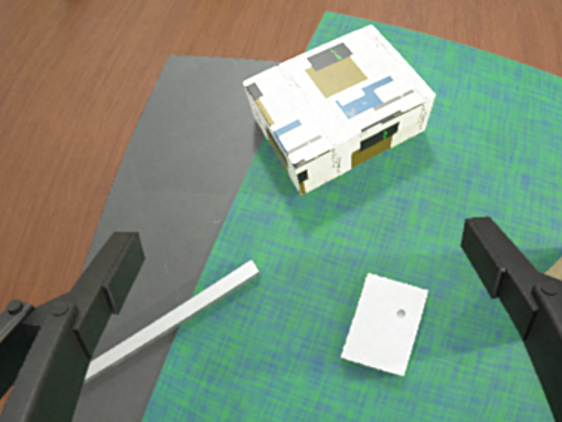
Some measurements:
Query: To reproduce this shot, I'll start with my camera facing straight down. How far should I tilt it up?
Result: Approx. 23 deg
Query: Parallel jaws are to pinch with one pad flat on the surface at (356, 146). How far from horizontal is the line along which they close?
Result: Approx. 0 deg
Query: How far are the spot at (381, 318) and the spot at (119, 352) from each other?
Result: Approx. 0.205 meters
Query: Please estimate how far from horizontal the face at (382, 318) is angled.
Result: Approx. 0 deg
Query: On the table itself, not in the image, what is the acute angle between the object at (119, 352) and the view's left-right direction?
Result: Approx. 32 deg
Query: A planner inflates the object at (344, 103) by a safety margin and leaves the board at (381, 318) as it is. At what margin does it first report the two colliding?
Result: Approx. 0.086 meters
